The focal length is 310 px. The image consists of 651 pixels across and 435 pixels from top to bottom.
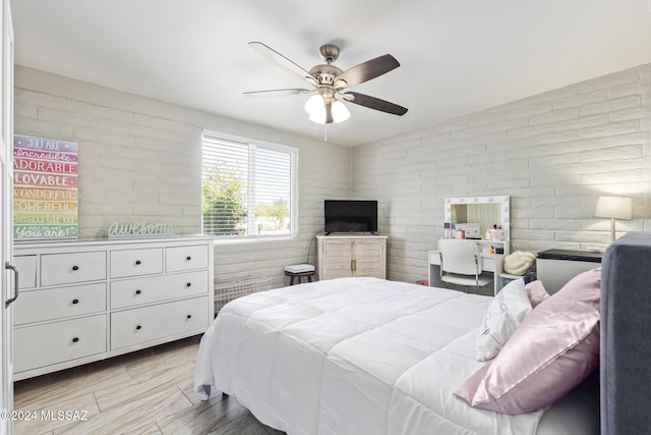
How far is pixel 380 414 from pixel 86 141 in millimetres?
3247

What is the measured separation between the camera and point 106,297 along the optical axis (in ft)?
8.09

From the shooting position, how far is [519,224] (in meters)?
3.42

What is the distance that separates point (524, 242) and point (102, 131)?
445 cm

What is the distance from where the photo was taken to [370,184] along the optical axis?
196 inches

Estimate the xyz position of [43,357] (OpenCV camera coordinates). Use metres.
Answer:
(-2.01, 0.99, 2.19)

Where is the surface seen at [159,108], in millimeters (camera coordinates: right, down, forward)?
(-1752, -1146, 3236)

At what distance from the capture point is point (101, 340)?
95.8 inches

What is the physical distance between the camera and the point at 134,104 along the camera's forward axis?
3.08 metres

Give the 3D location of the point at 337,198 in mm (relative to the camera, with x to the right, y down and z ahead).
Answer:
(192, -318, 5051)

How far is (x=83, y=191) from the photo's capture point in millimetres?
2771

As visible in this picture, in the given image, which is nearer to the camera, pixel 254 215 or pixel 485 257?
pixel 485 257

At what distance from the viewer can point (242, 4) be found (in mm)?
1864

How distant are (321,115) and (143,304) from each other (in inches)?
86.5

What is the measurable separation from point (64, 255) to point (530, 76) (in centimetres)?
414

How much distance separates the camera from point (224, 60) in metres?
2.48

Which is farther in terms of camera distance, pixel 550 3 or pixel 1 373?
pixel 550 3

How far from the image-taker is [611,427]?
27.5 inches

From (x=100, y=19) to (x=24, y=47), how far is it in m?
0.82

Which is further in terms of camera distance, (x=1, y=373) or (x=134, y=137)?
(x=134, y=137)

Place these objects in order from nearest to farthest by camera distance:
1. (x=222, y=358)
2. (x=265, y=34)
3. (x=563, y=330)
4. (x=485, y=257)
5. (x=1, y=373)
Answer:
(x=563, y=330)
(x=1, y=373)
(x=222, y=358)
(x=265, y=34)
(x=485, y=257)

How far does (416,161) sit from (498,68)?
1.77 meters

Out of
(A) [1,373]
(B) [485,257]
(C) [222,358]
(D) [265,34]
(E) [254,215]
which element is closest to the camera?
(A) [1,373]
